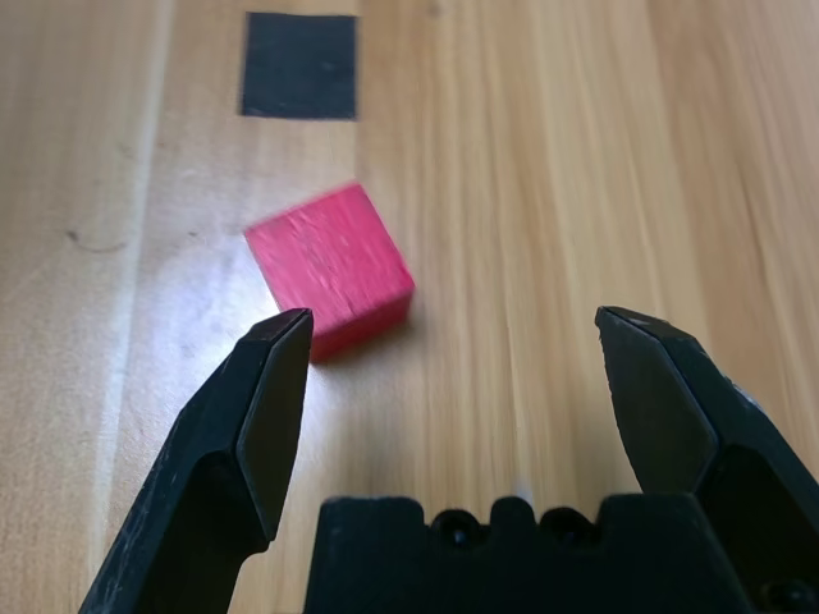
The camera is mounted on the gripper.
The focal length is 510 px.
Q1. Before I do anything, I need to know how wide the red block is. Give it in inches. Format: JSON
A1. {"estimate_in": 1.5}

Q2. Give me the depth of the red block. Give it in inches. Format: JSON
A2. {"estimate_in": 5.8}

